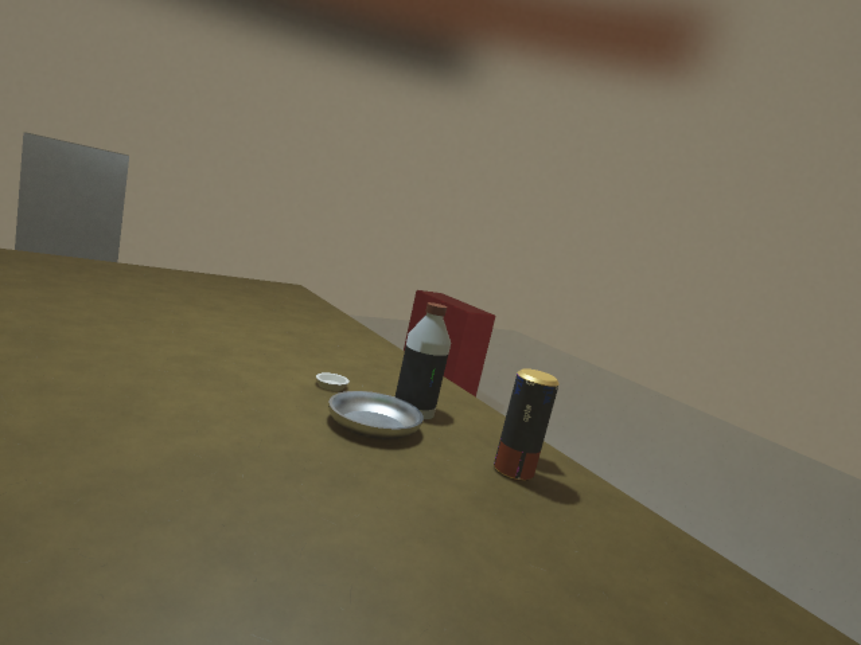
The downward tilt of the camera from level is 10°.
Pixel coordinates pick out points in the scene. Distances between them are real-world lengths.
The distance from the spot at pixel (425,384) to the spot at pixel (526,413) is 19 centimeters.
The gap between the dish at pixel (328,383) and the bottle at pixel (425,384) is 8 centimeters.
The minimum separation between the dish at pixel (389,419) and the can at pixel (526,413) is 11 centimeters.
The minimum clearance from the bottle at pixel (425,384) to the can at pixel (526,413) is 14 centimeters.
